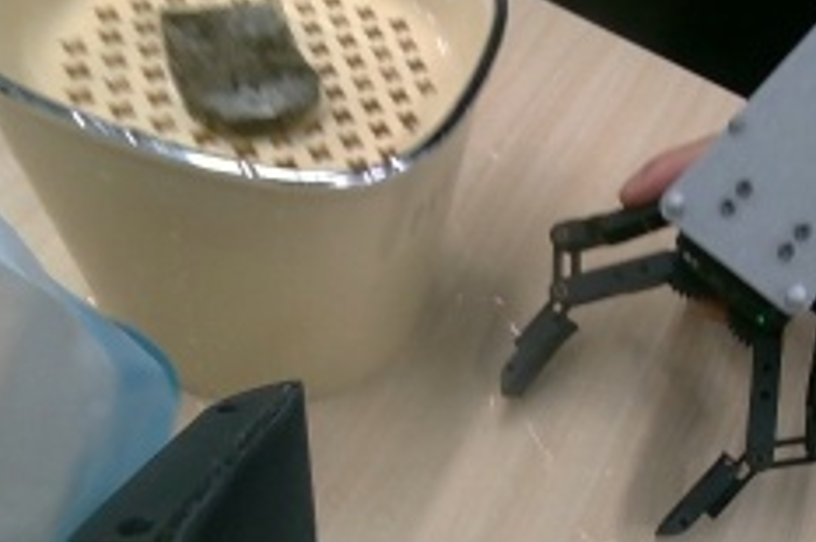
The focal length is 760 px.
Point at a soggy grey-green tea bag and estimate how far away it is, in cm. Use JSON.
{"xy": [246, 78], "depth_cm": 22.8}
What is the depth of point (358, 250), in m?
0.226
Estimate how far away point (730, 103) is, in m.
0.468
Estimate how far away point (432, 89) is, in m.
0.255
